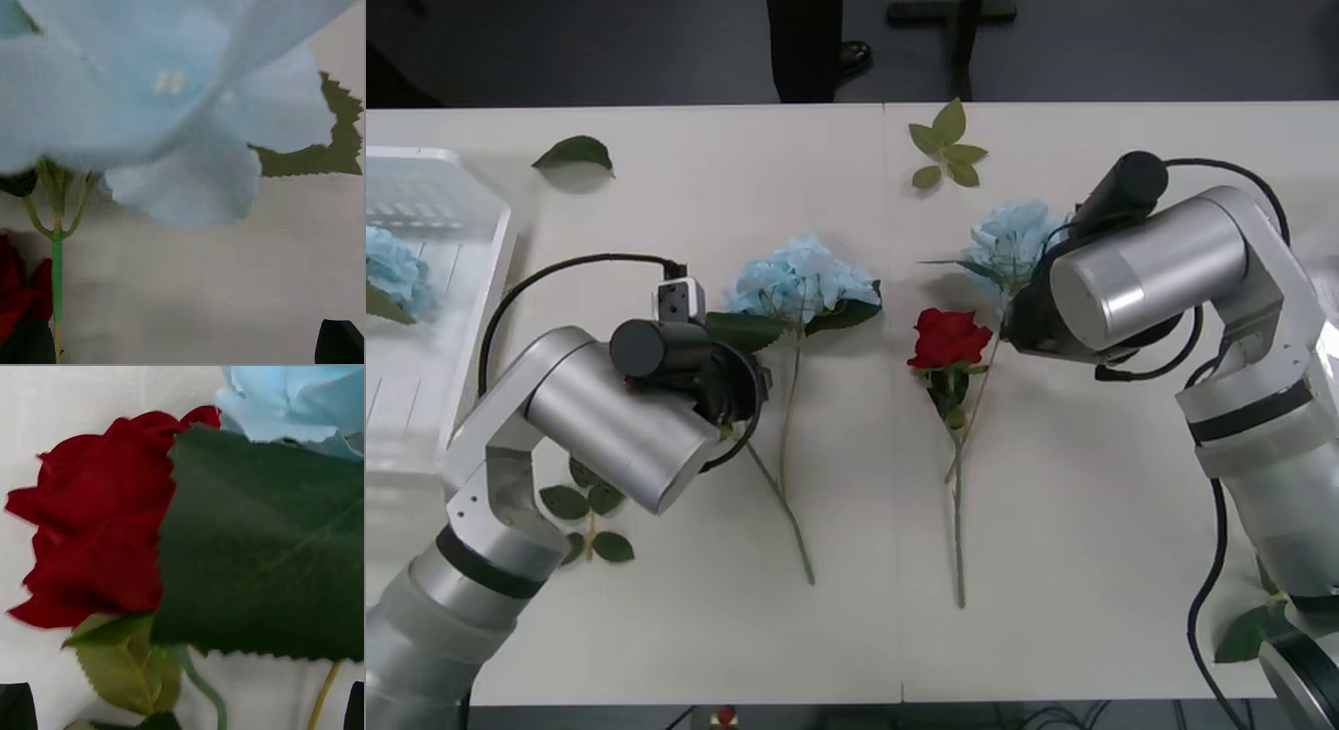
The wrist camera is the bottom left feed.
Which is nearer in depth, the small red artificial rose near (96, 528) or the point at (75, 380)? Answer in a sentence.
I'd say the small red artificial rose near (96, 528).
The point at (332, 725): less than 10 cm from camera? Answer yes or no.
No.
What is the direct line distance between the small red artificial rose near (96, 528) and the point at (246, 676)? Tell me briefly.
Best guess: 11.4 cm.
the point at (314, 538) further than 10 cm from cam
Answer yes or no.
No.
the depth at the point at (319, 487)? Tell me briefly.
Close to 8.0 cm.
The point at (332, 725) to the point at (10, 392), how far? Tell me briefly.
About 21.3 cm, straight-line.
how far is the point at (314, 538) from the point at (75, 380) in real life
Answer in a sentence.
It comes to 13.0 cm.
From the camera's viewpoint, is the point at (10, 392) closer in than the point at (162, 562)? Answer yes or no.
No.
